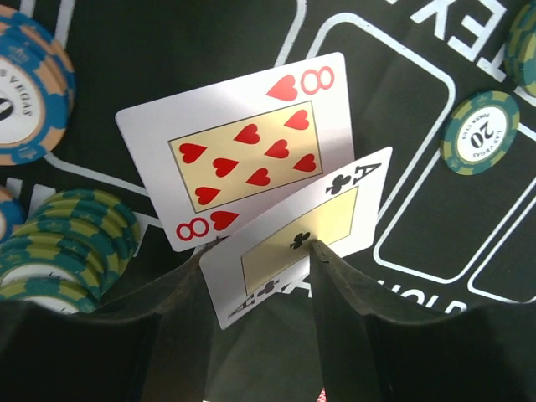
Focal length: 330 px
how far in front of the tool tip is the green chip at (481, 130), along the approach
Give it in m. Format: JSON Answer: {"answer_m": 0.043}
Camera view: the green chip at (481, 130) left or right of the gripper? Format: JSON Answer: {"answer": "right"}
